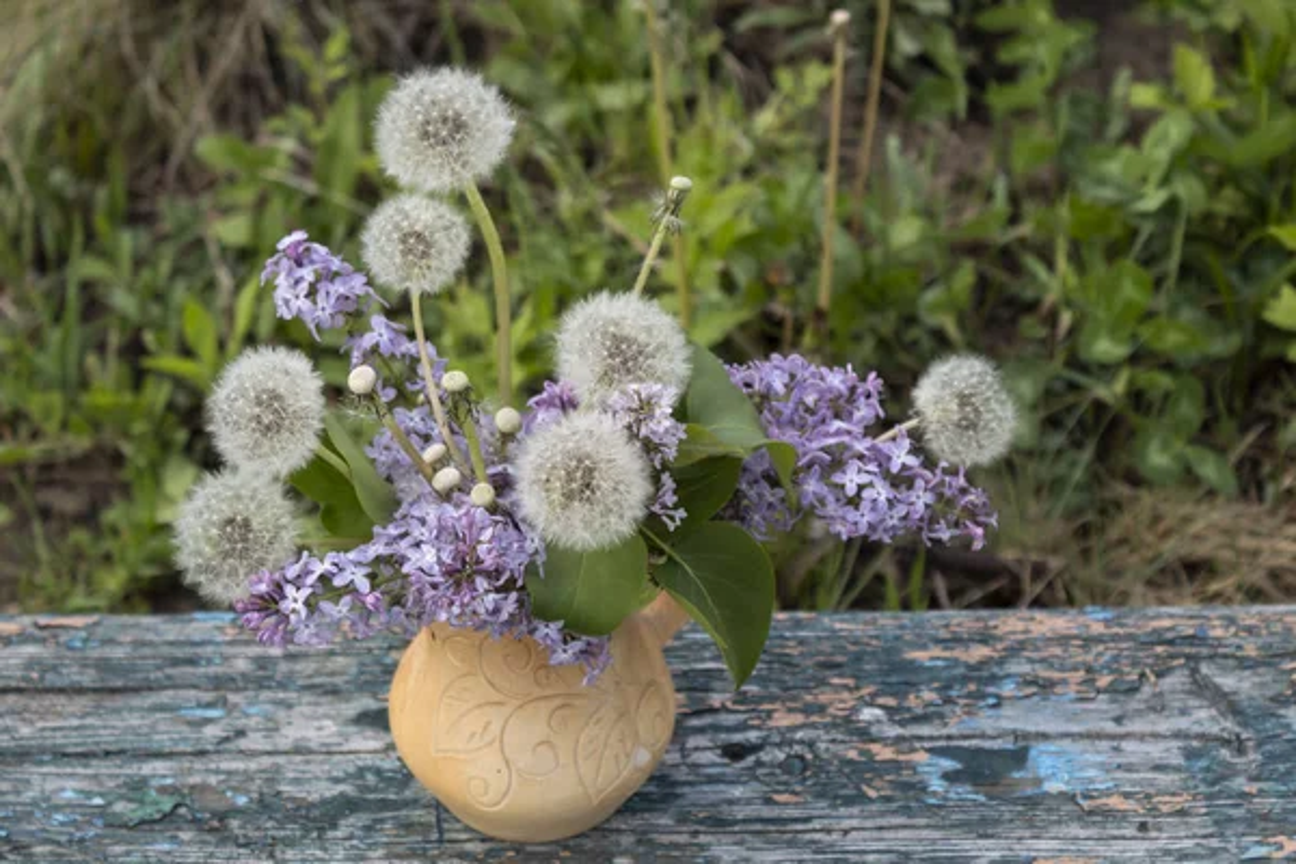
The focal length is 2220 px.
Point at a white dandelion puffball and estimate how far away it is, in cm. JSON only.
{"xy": [441, 130], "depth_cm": 72.1}
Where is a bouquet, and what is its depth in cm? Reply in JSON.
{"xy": [551, 459], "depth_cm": 68.6}
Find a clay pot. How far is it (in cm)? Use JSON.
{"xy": [534, 726], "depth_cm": 78.2}
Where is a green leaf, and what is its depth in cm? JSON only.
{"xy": [722, 590], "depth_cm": 73.7}
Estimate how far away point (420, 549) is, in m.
0.70
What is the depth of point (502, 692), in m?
0.78
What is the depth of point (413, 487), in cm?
75.1
